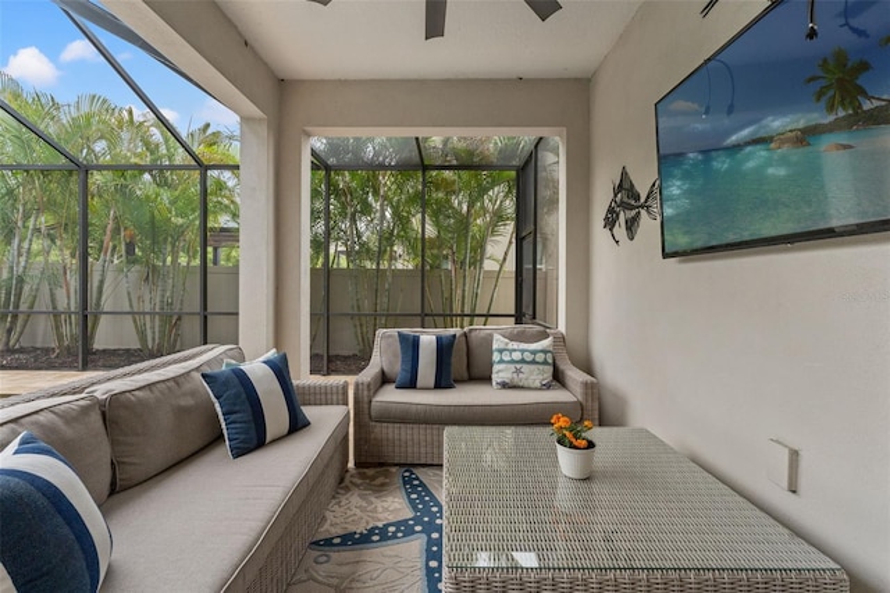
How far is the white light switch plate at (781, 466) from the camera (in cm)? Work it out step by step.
Edge pixels: (783, 441), (783, 489)
True size: about 15.5 cm
Size in the image = 489 - 441 = 48 px
Focal length: about 410 px
Depth = focal length * true size / size in the image = 410 * 15.5 / 48 = 132.4 cm
